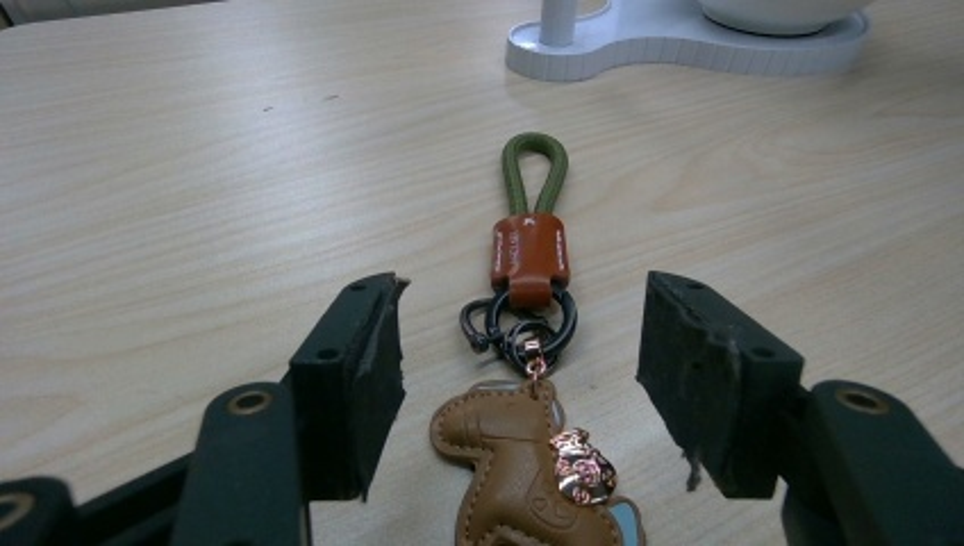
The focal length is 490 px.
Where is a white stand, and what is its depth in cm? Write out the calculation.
Pixel: (640, 30)
Opposite edges: (508, 40), (862, 40)
Span in pixels = 862 − 508 = 354 px
True span ≈ 22.2 cm
Depth = focal length × true span / span in pixels = 490 × 22.2 / 354 = 30.7 cm
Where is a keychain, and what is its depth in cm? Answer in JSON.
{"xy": [539, 501], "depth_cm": 11.1}
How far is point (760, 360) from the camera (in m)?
0.067
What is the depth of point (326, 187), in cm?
20.5
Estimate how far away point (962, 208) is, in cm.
20.8
